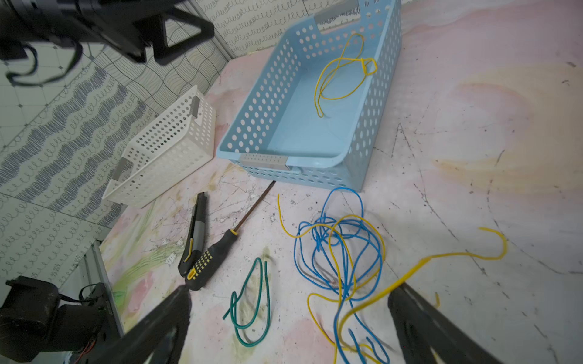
Query: Would the right arm have the shorter reach to the white basket seen at 171,148, if arms stood at the photo's left and right edges?
Result: no
Query: For the white basket seen at 171,148 to be kept by the crop, which half of the frame should be trimmed off, left or right?
Result: right
